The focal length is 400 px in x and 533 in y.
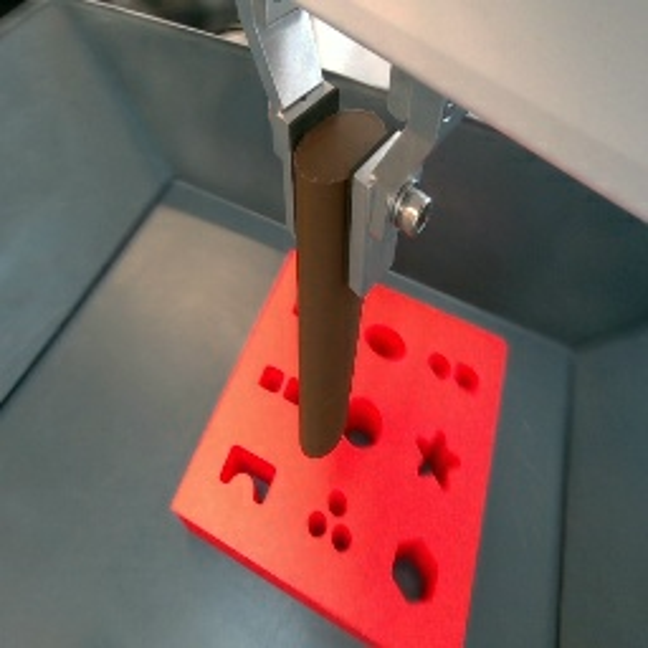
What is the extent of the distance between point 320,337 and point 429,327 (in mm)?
254

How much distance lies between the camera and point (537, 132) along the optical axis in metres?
0.069

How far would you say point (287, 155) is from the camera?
0.130m

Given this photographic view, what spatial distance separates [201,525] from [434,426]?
0.203 metres

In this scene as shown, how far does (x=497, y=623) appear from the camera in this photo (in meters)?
0.322

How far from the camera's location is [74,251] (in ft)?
1.510

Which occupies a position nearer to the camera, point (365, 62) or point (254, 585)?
point (254, 585)

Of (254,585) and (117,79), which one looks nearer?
(254,585)

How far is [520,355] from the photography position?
433 millimetres

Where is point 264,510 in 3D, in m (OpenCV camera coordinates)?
(-0.041, 0.111, 0.313)

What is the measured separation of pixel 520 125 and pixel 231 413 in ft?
1.022

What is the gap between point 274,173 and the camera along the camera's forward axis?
0.487 metres

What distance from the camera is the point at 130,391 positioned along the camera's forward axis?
1.353 ft

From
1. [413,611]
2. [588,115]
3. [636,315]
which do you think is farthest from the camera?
[636,315]

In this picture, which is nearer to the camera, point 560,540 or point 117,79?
point 560,540

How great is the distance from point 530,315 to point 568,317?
0.037 m

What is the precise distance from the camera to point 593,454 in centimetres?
36.3

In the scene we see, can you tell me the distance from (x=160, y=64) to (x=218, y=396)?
0.309 meters

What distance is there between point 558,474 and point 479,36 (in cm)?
39.7

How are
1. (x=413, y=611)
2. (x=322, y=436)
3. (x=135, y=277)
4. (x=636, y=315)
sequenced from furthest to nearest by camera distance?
(x=135, y=277), (x=636, y=315), (x=413, y=611), (x=322, y=436)

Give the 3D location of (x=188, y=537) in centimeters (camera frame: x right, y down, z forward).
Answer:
(-11.4, 14.3, 35.0)

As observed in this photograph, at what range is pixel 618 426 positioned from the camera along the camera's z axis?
1.176ft

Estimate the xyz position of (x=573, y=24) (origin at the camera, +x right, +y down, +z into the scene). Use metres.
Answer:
(0.039, -0.035, 0.060)
